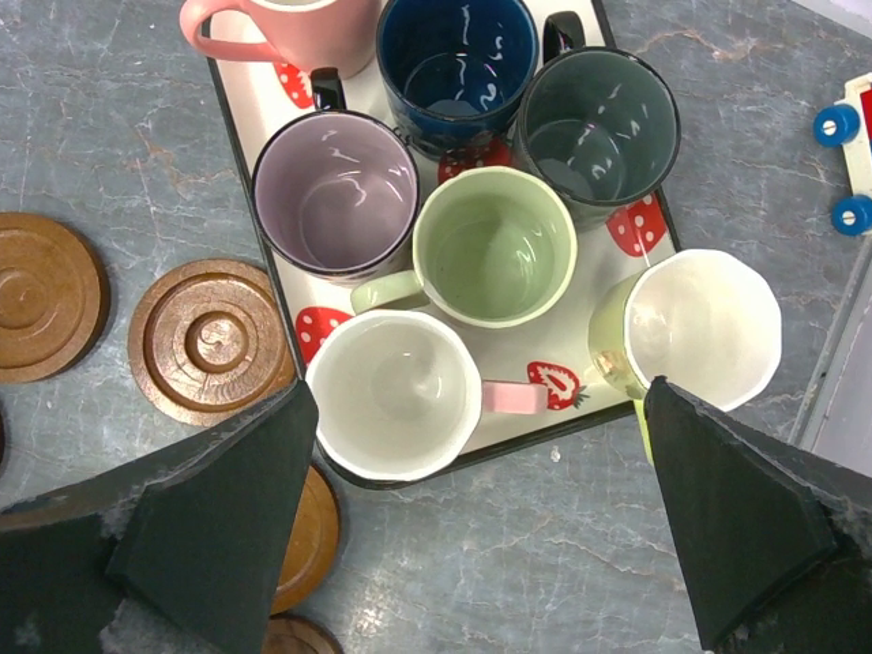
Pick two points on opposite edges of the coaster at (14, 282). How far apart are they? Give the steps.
True size ≈ 10.8 cm
Opposite edges: (13, 213), (13, 382)
Apparent size = 382 − 213 = 169 px
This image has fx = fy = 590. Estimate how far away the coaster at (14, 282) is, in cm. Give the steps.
Depth = focal length × true size / apparent size = 590 × 10.8 / 169 = 37.7 cm
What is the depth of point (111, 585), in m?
0.068
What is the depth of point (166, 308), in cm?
38.0
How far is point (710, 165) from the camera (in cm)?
42.1
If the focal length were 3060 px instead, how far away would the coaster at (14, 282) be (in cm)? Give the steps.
Depth = focal length × true size / apparent size = 3060 × 10.8 / 169 = 195.6 cm
